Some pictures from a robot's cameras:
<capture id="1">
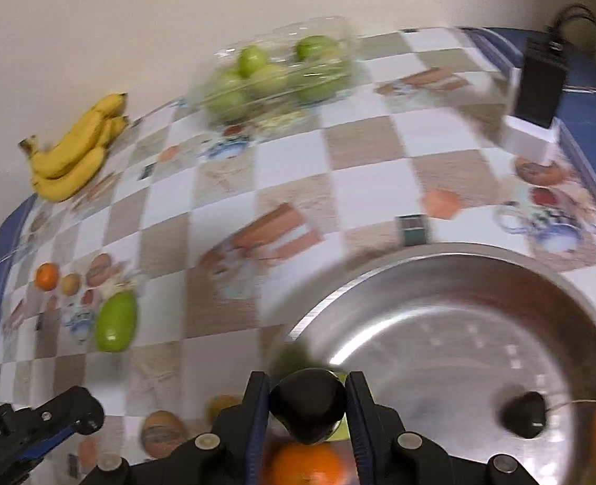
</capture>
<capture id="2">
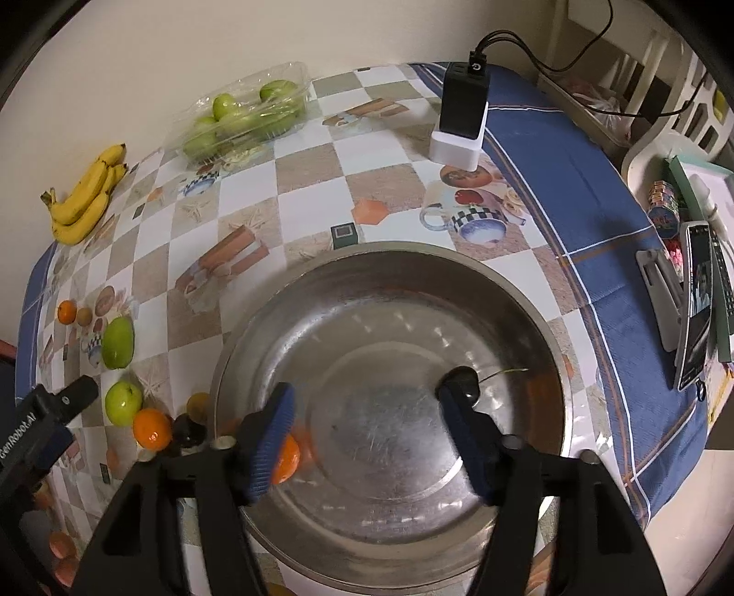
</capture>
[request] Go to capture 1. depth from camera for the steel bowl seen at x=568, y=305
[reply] I'd estimate 0.135 metres.
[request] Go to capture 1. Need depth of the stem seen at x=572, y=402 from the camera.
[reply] Looks like 0.123 metres.
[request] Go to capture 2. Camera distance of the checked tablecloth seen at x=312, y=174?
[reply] 0.249 metres or so.
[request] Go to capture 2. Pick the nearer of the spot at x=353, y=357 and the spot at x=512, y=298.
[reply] It looks like the spot at x=512, y=298 is nearer.
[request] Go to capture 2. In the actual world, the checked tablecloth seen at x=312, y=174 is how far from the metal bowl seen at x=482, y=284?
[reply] They're about 0.191 metres apart.
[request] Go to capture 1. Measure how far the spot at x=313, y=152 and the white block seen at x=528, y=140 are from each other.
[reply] I get 0.190 metres.
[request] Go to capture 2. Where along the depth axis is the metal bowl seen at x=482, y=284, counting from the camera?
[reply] 0.172 metres.
